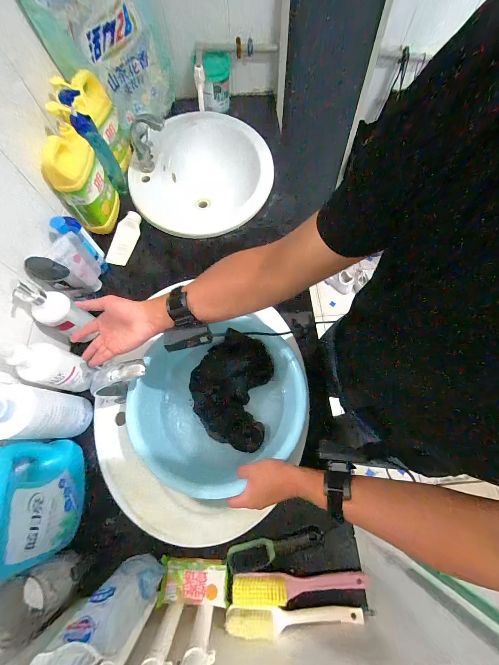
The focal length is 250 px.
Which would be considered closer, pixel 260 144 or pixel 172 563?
pixel 172 563

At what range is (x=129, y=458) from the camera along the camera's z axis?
49.7 centimetres

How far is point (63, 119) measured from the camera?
0.56 meters

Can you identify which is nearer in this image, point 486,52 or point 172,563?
point 486,52

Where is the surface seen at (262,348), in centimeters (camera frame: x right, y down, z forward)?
(2.9, 3.7, 57.6)

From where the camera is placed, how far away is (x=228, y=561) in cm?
43.9

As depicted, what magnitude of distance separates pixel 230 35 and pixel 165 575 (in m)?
1.74

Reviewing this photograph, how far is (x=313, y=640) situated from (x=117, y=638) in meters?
0.29

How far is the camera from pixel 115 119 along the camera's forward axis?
0.73 metres

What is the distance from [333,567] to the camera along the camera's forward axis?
0.45m

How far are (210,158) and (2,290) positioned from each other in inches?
29.86

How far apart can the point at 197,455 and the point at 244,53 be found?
125.6cm

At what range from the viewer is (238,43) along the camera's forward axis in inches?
33.05

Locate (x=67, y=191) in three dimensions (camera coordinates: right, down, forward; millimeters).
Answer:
(-416, -321, 578)

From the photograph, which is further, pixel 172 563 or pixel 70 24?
pixel 70 24

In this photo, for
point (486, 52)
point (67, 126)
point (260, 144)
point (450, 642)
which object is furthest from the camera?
point (260, 144)

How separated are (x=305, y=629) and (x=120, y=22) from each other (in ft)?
4.46

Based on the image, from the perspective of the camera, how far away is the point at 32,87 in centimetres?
55.0

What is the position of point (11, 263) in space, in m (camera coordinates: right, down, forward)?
(-0.432, -0.125, 0.460)

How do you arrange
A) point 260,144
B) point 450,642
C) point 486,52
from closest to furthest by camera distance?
point 486,52, point 450,642, point 260,144

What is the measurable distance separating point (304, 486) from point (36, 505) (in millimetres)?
406

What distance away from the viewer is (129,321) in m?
0.42

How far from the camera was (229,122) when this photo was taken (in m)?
0.86
